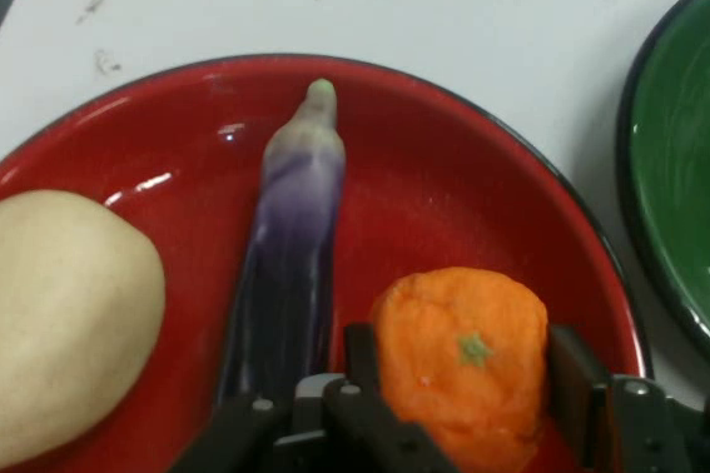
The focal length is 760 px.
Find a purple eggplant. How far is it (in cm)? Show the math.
Pixel: (289, 265)
Edge pixels: (249, 239), (332, 253)
Size in pixels = √((332 − 249)² + (253 − 239)²) = 84 px
Physical size ≈ 2.7 cm
Distance = focal length × physical size / size in pixels = 760 × 2.7 / 84 = 24.4 cm
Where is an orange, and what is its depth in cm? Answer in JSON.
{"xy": [465, 353], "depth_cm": 16.9}
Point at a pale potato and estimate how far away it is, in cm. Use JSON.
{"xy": [39, 327], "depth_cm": 21.2}
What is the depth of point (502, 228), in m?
0.262
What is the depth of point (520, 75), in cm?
31.1
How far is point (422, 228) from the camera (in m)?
0.277
